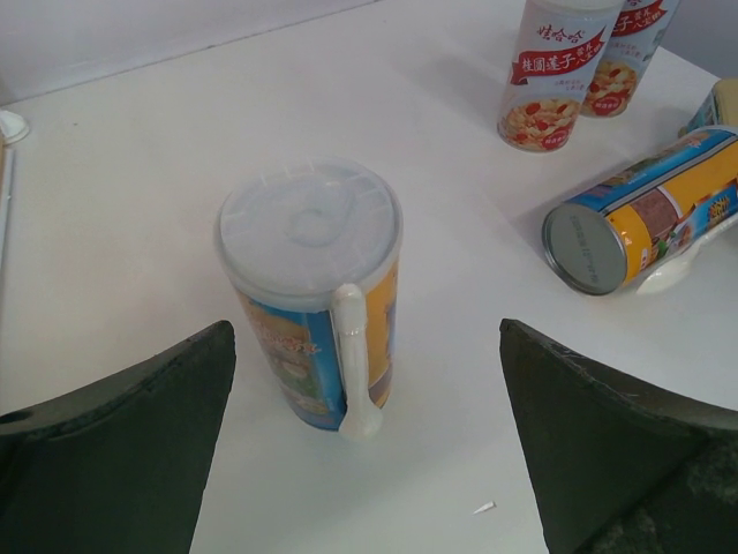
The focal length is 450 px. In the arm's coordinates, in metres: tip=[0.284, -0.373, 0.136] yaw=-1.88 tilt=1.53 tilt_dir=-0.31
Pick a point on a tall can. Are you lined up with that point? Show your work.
Tall can: at (565, 34)
Where the gripper would land if lowered straight down: (365, 338)
Offset right in the image ≈ 0.137 m
Offset up in the image ≈ 0.243 m
Image right, in the arm's axes = (cos(yaw), sin(yaw)) = (cos(-1.88), sin(-1.88)) = (-0.304, -0.953)
Image up, in the arm's axes = (-sin(yaw), cos(yaw)) = (0.953, -0.304)
Move = offset right · image right + offset up · image up = 0.137 · (-0.304, -0.953) + 0.243 · (0.953, -0.304) = (0.190, -0.204) m
Target = tip + move = (0.284, -0.373) + (0.190, -0.204) = (0.474, -0.577) m
Distance to move = √(0.190² + (-0.204)²) = 0.279 m
Lined up (within 0.02 m)? 0.279 ≥ 0.02, so no
